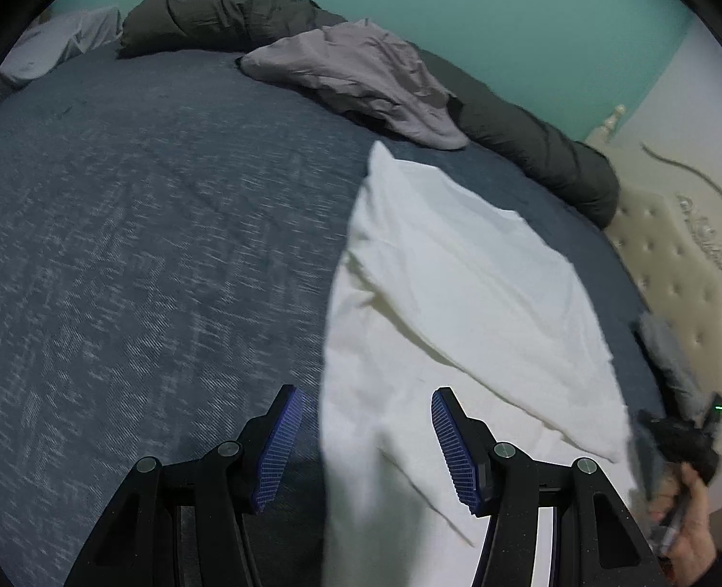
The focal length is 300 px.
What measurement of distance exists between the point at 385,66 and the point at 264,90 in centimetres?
25.9

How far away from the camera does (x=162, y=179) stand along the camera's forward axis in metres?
0.20

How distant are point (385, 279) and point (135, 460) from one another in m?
0.20

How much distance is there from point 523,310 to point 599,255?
726 millimetres

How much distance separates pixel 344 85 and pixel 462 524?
54.8 cm

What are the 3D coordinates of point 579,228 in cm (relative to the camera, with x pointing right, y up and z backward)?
(70.3, 22.5, -75.9)

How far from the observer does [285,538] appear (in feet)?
0.36

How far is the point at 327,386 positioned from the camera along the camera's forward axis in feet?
0.54

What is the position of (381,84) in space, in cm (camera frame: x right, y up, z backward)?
(3.4, 36.8, -42.8)

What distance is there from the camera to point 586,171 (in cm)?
75.6

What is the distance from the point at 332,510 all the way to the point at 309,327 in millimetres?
114

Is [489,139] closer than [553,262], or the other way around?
[553,262]

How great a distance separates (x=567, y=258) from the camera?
20.75 inches

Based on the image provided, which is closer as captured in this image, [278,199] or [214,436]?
[214,436]

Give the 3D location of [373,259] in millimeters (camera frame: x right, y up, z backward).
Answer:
(9, 26, -226)

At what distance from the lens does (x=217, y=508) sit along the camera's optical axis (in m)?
0.05

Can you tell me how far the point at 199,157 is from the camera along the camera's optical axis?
0.24 m

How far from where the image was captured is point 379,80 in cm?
45.0

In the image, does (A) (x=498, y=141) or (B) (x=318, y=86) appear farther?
(A) (x=498, y=141)

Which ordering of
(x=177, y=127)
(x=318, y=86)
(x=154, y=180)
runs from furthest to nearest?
(x=318, y=86) > (x=177, y=127) > (x=154, y=180)

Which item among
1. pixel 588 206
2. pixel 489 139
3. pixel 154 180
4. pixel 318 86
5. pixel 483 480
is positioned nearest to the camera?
pixel 483 480

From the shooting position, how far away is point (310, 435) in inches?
5.99

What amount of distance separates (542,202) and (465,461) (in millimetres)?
842
